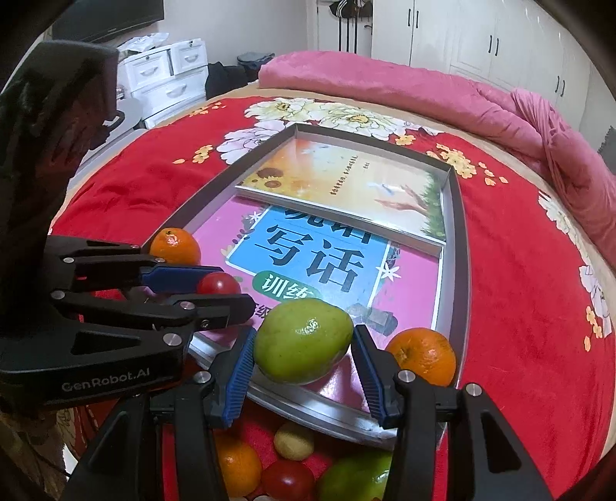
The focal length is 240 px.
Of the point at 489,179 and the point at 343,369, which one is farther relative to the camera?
the point at 489,179

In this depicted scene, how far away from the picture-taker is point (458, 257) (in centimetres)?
16.0

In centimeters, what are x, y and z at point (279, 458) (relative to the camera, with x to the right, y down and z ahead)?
(-1.4, 10.6, 10.2)

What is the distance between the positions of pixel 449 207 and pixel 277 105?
0.377 metres

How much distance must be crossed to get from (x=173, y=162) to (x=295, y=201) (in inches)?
8.09

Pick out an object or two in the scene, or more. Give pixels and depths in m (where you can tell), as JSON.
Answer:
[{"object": "grey tray", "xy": [460, 246], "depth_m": 0.163}, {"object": "red tomato", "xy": [218, 284], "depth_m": 0.137}, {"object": "green mango", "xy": [356, 476]}, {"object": "small yellow fruit", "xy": [294, 441], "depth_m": 0.098}, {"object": "orange", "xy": [175, 246], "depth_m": 0.143}]

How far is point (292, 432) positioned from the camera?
10.2cm

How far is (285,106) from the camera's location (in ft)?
1.243

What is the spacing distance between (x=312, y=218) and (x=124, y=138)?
1223 mm

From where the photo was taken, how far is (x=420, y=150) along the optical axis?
0.291m

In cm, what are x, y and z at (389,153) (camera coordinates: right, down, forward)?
(10.8, -14.9, 26.4)

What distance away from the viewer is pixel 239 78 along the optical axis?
45.53 inches

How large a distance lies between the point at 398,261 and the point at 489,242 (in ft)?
0.387

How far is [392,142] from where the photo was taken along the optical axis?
30.8 cm

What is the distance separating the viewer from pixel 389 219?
0.191 metres

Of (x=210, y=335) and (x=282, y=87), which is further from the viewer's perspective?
(x=282, y=87)

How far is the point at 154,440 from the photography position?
0.051m

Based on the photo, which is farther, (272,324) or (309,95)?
(309,95)
